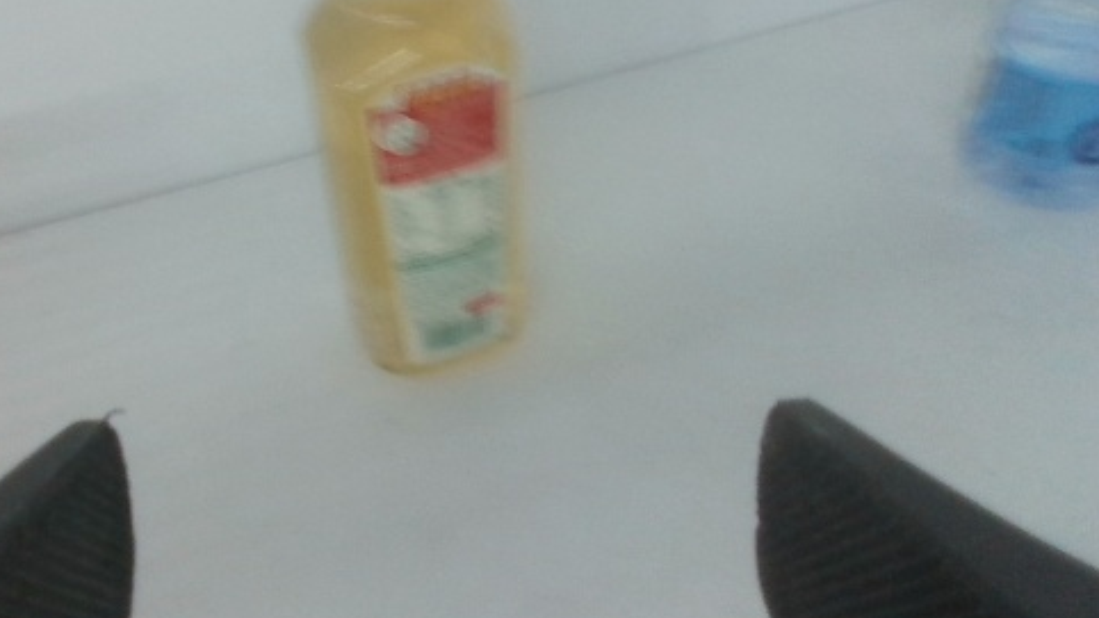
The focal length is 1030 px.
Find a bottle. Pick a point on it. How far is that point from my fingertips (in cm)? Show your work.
Where the fingertips would meet: pixel (451, 477), depth: about 11.9 cm
Bottle: pixel (411, 44), depth: about 29.5 cm
Ahead = object depth - fingertip depth = 29.5 - 11.9 = 17.6 cm
Right of the fingertips: about -0.6 cm
Down from the fingertips: about -8.1 cm
Straight-line distance = sqrt(ahead^2 + right^2 + down^2) = sqrt(17.6^2 + (-0.6)^2 + (-8.1)^2) = 19.4 cm
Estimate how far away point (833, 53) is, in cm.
54.6
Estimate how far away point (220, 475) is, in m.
0.360
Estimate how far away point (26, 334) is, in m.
0.433
